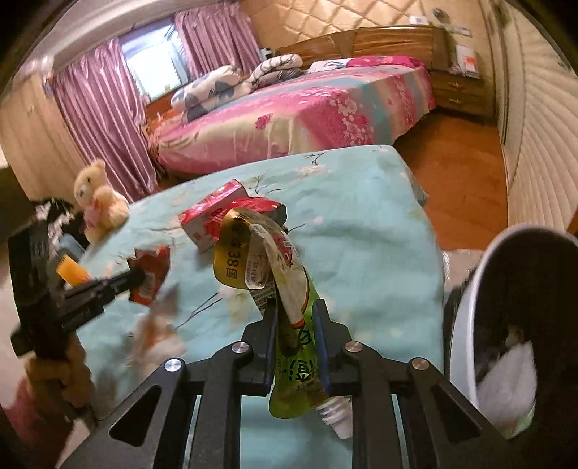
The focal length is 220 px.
How far into the scene is the green drink pouch at (x=289, y=346), counting from the camera? Reply in plain English. Looks like 4.0 inches.
distance camera the white bin at (x=466, y=325)
Reply in plain English. I'd estimate 3.3 inches.
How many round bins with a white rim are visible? There is one such bin visible.
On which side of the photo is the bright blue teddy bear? Left, but it is tan.
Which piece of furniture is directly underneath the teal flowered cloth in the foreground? Table
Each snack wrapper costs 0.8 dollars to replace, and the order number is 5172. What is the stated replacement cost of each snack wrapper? The stated replacement cost is 0.8 dollars per wrapper.
How far do you reckon point (x=129, y=158) is from the green drink pouch at (x=289, y=346)? Reply in plain English. That's roughly 99.6 inches.
How far does point (x=405, y=141) sit from the white bin at (x=466, y=325)? Reply in plain English. roughly 51.5 inches
